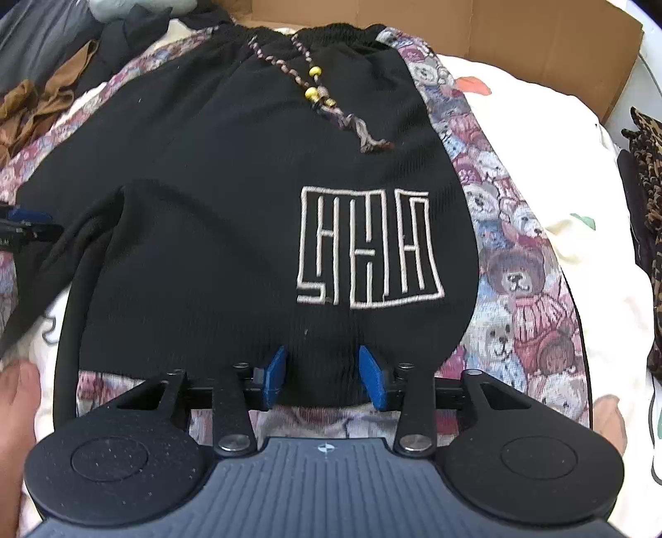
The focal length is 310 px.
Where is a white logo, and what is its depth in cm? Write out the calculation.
Location: (368, 260)
Endpoints: (299, 247), (432, 250)
Span in pixels = √((432 - 299)² + (250 - 247)²) = 133 px
Real span ≈ 8.1 cm
Distance from the camera = focal length · real span / span in pixels = 310 · 8.1 / 133 = 18.9 cm
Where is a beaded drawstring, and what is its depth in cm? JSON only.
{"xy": [315, 94], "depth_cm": 25.3}
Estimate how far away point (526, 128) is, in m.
0.269
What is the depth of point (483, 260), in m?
0.178
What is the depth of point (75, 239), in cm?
18.4
